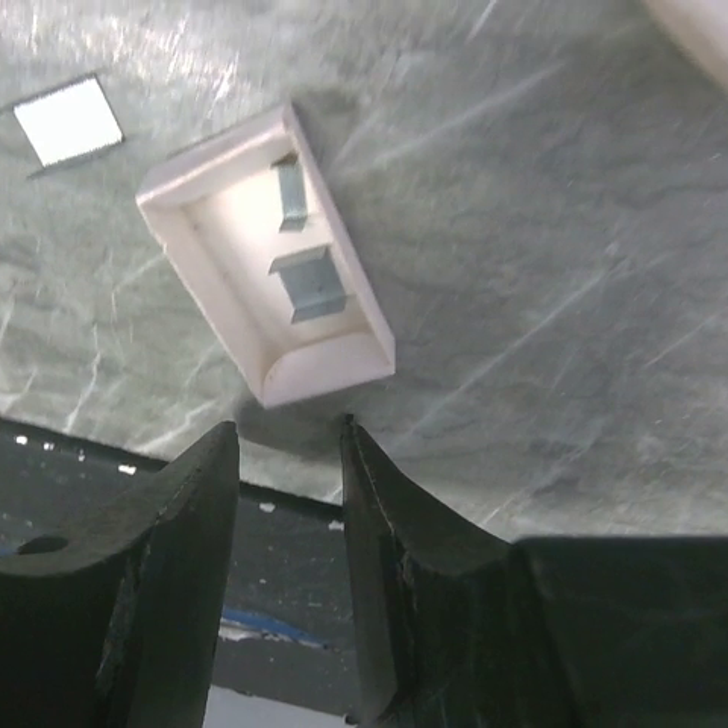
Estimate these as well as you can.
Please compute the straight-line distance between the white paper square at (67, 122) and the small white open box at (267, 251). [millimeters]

A string stretched from the white paper square at (67, 122) to the small white open box at (267, 251) would measure 45 millimeters.

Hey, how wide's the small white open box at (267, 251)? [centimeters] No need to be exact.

The width across the small white open box at (267, 251) works out to 3 centimeters.

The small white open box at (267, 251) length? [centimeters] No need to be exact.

The overall length of the small white open box at (267, 251) works out to 6 centimeters.

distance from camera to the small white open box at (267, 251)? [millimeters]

In this image, the depth of the small white open box at (267, 251) is roughly 122 millimeters.

